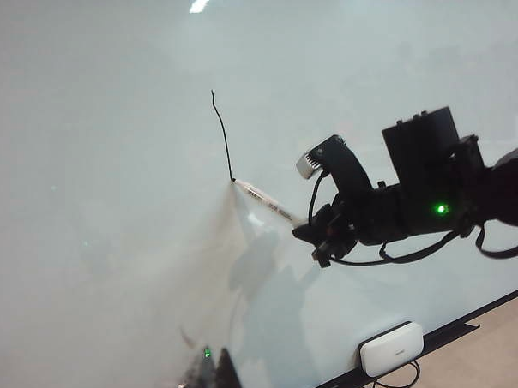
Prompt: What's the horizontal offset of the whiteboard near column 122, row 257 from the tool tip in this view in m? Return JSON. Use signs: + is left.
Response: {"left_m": 0.162}

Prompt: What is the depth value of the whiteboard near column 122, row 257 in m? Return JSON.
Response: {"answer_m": 0.508}

